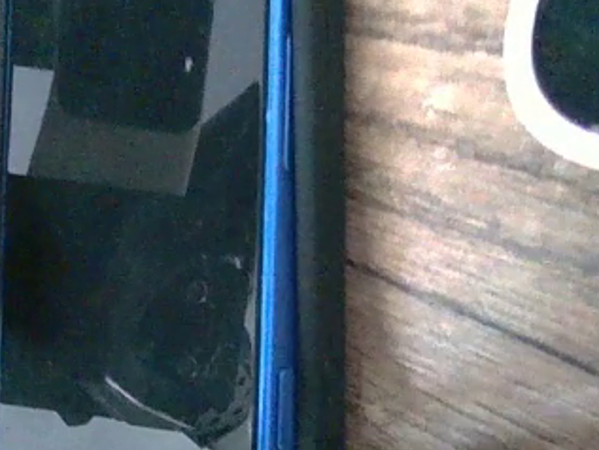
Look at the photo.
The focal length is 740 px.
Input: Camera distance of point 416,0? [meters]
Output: Looks like 0.107 m.
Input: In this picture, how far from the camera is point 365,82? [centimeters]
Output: 11.1 cm or so.
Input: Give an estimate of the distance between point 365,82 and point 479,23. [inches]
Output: Roughly 0.7 in in a straight line.
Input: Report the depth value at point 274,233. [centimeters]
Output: 10.1 cm.
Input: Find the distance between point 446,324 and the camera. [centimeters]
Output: Its depth is about 10.2 cm.
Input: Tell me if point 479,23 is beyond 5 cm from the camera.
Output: Yes
